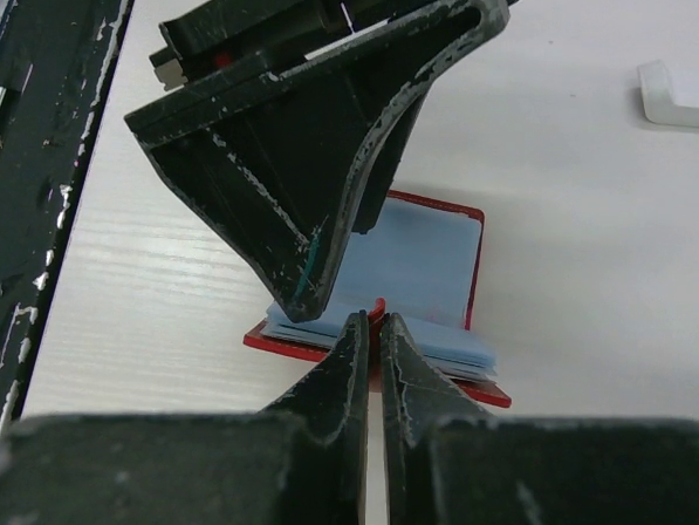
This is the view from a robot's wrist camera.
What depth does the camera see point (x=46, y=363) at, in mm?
approx. 247 millimeters
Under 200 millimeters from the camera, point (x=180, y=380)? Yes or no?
no
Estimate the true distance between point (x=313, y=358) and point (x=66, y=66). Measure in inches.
approx. 9.3 inches
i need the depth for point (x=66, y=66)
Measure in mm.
approx. 299 millimeters
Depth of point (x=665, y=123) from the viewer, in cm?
approx. 31.9 centimeters
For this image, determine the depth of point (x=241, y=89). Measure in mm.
approx. 124 millimeters
